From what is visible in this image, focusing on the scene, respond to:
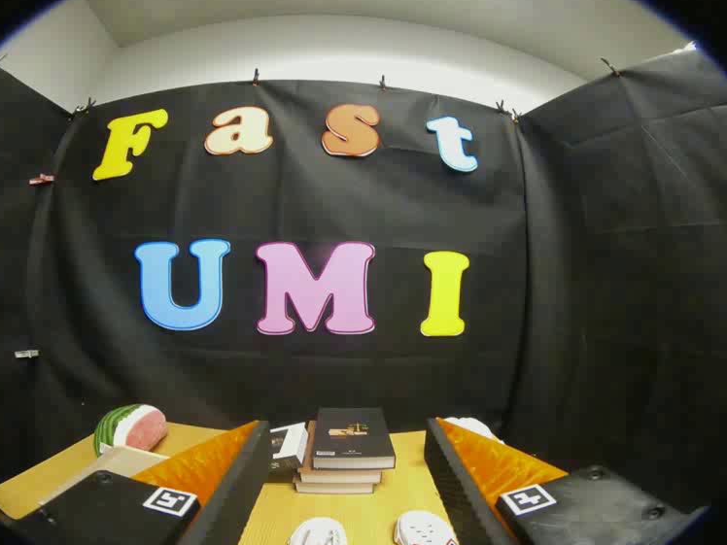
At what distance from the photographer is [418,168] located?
1041 mm

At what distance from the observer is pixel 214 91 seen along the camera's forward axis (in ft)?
3.122

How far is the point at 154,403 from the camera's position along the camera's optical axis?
0.806 meters

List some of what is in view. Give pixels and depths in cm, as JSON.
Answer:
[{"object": "watermelon slice", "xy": [129, 428], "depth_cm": 49.5}]

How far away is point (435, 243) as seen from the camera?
3.346 feet

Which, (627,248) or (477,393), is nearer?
(627,248)

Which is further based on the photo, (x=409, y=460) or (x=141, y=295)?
(x=141, y=295)

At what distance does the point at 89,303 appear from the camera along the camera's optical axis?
2.631 ft

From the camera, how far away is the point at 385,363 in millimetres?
952

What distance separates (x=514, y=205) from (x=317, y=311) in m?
0.845

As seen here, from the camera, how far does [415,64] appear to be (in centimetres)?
113.1

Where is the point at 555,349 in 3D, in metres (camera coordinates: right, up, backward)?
(0.662, -0.288, -0.923)

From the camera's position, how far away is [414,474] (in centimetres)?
56.9

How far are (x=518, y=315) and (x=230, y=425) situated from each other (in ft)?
3.538

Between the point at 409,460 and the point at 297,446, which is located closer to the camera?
the point at 297,446

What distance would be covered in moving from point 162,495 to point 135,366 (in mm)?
1065

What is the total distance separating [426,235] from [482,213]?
0.248m

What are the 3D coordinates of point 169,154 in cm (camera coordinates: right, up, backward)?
(-67.5, 49.2, -90.5)
